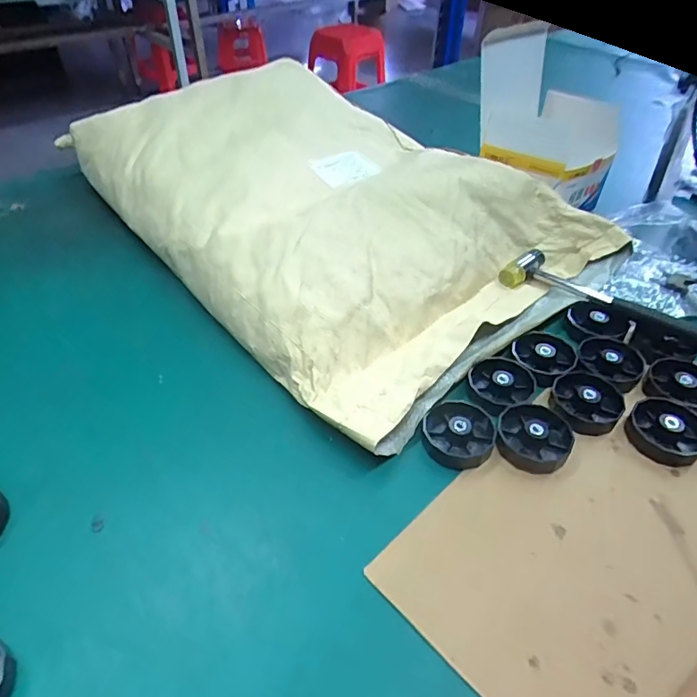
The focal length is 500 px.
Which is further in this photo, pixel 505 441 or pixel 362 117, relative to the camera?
pixel 362 117

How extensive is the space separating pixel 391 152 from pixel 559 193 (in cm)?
26.1

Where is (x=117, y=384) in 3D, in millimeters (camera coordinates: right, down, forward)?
(-248, 39, 539)

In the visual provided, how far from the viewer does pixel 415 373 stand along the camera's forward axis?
0.51 m

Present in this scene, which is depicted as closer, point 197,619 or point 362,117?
point 197,619

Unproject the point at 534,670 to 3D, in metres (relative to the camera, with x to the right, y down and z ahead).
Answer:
(0.128, 0.222, 0.346)

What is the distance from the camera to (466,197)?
2.157 feet

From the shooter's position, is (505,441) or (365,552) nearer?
(365,552)

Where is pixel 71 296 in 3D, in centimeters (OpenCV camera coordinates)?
(-34.6, -6.5, 62.9)

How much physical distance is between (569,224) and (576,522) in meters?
0.42

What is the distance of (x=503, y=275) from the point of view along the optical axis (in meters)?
0.66

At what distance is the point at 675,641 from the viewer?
0.36 meters

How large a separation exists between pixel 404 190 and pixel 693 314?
379mm

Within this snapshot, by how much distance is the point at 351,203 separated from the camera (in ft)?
2.00

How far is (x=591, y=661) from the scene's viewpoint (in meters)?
0.35

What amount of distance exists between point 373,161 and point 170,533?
1.981 feet

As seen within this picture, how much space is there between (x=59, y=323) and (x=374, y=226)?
1.282ft

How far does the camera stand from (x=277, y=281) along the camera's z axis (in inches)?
21.37

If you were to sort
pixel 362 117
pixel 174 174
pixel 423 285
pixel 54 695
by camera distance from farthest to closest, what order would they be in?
pixel 362 117, pixel 174 174, pixel 423 285, pixel 54 695

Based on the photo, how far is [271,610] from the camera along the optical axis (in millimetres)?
374

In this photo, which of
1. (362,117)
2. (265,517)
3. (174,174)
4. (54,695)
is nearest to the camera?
(54,695)

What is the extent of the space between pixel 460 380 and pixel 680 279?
0.33 m

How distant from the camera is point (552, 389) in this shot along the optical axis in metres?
0.52
